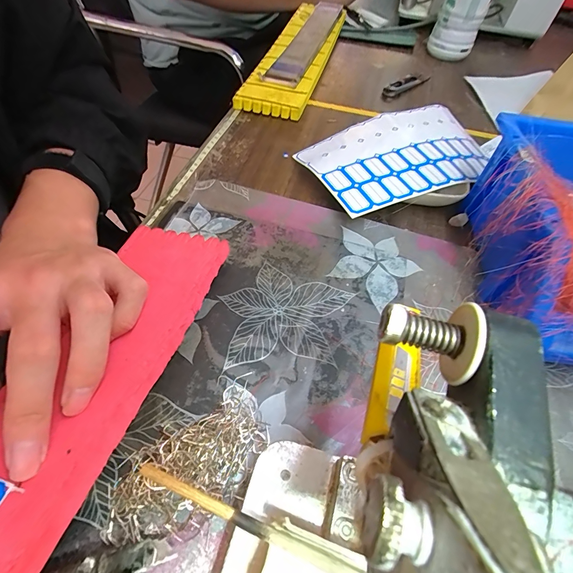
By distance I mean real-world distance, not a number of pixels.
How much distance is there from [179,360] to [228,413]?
0.152ft

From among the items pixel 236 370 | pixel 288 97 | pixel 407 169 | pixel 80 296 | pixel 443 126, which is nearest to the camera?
pixel 80 296

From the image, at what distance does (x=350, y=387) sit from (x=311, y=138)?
278 millimetres

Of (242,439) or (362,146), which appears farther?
(362,146)

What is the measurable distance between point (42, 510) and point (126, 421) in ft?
0.143

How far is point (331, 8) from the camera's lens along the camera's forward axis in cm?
54.7

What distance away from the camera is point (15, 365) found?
140 millimetres

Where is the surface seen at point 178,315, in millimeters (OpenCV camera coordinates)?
(-65, 17, 199)

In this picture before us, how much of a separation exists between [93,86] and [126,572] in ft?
1.204

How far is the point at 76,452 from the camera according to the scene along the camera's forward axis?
150 mm

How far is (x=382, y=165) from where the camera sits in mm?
295

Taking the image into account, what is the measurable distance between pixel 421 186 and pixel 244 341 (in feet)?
0.651

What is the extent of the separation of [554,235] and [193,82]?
0.798 meters

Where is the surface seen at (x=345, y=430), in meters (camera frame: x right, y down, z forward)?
(0.033, 0.080, 0.184)

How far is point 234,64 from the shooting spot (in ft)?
2.078

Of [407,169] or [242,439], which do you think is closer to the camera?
[242,439]

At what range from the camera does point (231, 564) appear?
0.436ft

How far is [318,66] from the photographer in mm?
447

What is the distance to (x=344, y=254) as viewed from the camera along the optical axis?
0.860 ft

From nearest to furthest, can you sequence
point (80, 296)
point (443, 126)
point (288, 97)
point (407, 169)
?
point (80, 296)
point (407, 169)
point (443, 126)
point (288, 97)

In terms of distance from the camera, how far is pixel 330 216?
28.5cm

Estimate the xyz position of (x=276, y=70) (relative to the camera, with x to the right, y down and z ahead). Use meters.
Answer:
(-0.012, -0.268, 0.409)

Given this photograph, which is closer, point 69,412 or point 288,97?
point 69,412
